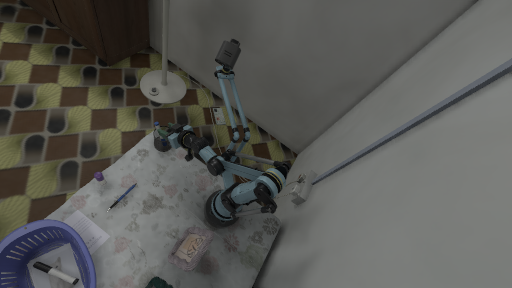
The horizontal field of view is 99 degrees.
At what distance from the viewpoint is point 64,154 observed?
4.039 feet

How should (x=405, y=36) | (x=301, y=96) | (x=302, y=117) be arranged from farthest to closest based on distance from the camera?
(x=302, y=117) > (x=301, y=96) > (x=405, y=36)

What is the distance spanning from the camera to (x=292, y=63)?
131.7 centimetres

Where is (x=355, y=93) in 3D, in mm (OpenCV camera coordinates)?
(565, -287, 1252)

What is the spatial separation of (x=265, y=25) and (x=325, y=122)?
2.330 ft

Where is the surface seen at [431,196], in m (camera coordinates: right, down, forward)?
(0.350, 0.105, 0.440)

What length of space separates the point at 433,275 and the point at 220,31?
150.0cm

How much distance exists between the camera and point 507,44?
0.527 m

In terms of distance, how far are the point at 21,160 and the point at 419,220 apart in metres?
1.700

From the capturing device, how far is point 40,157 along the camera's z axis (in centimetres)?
118.4

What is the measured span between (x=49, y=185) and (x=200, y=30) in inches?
49.08

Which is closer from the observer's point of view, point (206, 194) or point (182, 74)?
point (206, 194)

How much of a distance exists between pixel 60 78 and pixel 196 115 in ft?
2.876

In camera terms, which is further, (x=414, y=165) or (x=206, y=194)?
(x=206, y=194)

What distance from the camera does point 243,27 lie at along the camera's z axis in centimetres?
131.6

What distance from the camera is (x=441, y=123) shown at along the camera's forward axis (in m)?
0.552

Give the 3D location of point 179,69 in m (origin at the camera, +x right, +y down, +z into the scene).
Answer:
(-0.632, -0.616, 1.822)

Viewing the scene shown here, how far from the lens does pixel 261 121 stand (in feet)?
5.852

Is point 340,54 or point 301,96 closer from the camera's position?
point 340,54

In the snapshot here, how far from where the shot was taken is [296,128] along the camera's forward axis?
1.649m

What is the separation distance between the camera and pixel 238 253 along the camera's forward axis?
0.918m

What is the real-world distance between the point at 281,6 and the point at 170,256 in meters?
1.245

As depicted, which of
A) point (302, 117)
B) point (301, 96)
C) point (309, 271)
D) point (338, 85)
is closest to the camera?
point (309, 271)
